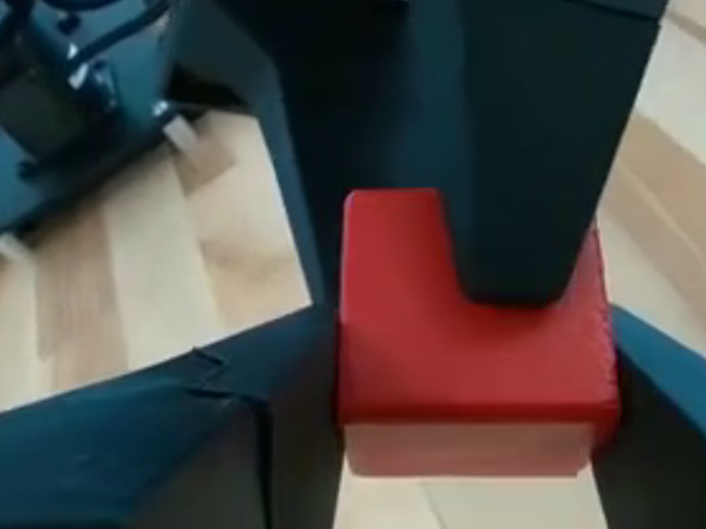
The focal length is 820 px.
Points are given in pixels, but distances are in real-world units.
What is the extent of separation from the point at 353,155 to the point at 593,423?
0.209ft

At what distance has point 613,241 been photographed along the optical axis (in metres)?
0.269

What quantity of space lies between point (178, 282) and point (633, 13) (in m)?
0.296

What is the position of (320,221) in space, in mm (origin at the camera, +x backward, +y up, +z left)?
(-127, 7, 5)

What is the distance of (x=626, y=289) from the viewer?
25.6 centimetres

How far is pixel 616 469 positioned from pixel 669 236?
0.617 feet

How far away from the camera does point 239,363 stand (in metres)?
0.077

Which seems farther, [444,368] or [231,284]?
[231,284]

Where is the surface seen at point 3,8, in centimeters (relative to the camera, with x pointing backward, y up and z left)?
(-38.8, 12.2, 16.6)

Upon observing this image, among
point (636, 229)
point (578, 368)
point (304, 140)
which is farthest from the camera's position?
point (636, 229)

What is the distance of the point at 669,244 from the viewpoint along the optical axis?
259 mm

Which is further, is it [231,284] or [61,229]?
[61,229]

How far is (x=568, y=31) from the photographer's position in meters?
0.087

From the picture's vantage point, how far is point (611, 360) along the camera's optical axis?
8.9 centimetres

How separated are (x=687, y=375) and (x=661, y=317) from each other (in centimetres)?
17.3

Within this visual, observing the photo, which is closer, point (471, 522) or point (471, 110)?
point (471, 110)

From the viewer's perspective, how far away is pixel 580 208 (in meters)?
0.090

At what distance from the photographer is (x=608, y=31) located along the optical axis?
0.088 m

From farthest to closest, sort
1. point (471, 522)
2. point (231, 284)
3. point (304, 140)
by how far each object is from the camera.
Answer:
point (231, 284)
point (471, 522)
point (304, 140)

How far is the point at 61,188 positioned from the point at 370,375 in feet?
1.181

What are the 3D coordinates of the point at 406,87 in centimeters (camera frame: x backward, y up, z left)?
(-14.6, 3.2, -1.0)

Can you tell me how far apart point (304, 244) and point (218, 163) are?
28.6 centimetres

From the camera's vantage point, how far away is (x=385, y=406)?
89 millimetres
